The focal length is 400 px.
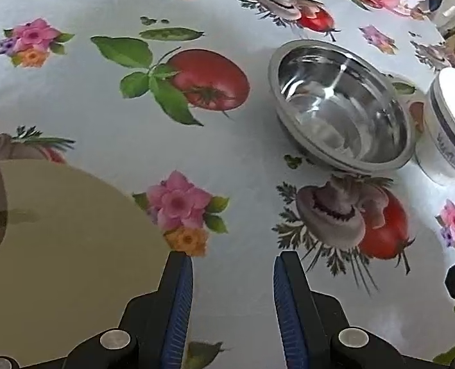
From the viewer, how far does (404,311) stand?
0.814 feet

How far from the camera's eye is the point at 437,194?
0.32 meters

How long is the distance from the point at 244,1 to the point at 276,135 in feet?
0.58

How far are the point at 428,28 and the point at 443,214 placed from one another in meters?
0.36

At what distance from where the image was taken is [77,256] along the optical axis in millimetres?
178

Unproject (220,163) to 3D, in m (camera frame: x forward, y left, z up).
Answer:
(0.263, 0.004, 0.014)

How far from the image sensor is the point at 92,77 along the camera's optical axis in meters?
0.27

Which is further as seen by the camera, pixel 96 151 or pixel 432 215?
pixel 432 215

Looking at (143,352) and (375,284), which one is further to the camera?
(375,284)

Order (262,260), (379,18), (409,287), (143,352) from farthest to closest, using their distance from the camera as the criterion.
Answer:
(379,18) → (409,287) → (262,260) → (143,352)

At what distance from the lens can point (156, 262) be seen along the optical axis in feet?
0.60

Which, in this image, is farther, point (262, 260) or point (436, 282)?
point (436, 282)

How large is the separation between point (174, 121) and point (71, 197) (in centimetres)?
10.5

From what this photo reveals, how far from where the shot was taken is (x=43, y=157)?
0.729ft

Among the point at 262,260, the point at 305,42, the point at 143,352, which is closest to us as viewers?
the point at 143,352

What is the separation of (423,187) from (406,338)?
14.1 cm

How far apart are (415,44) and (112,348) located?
21.09 inches

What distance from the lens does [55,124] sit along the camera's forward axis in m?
0.24

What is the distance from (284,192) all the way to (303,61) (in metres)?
0.11

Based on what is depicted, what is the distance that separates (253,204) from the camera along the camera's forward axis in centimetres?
25.5

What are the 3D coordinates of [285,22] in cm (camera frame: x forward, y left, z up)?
(38.2, -6.0, 16.8)

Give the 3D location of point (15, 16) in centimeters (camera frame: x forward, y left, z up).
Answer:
(27.1, 17.6, 13.7)

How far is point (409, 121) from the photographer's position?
29.6cm
